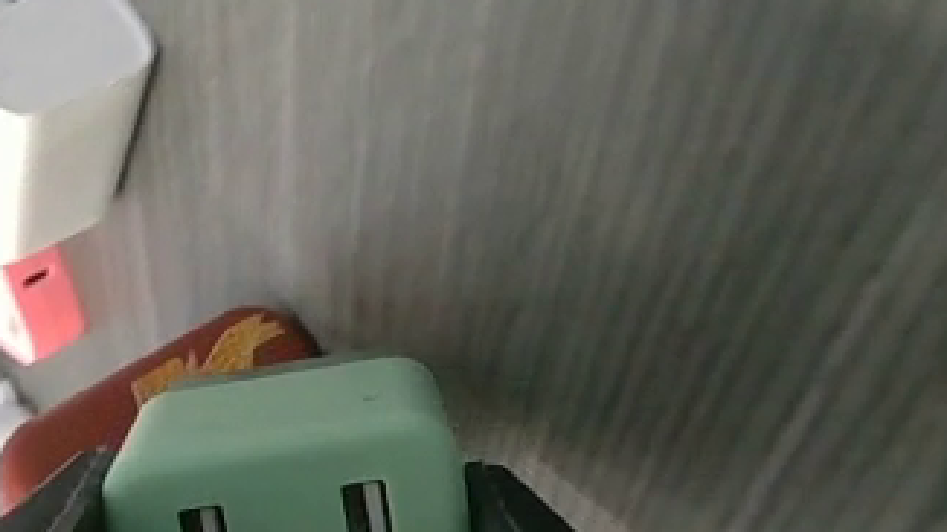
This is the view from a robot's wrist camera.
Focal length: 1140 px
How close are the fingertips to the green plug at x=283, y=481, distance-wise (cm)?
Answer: 2.7 centimetres
